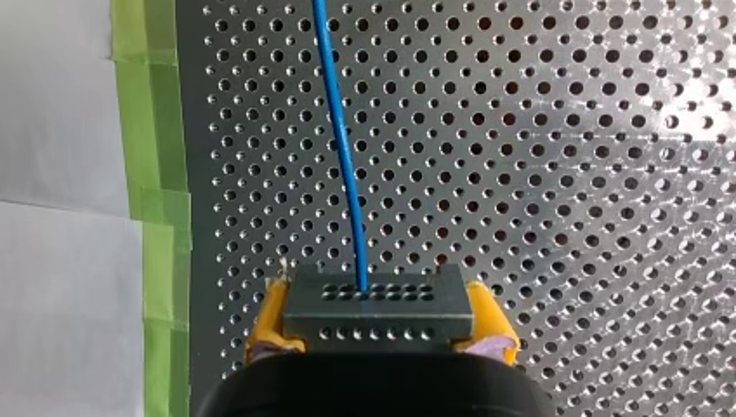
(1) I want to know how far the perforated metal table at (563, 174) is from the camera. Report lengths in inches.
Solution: 13.8
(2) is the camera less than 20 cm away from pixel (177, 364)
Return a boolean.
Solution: false
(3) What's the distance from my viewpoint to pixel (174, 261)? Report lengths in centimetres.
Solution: 41.5
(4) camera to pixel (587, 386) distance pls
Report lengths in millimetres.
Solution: 383
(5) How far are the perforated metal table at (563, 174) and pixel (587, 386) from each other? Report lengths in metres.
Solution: 0.157
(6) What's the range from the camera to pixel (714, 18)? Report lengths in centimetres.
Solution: 31.6
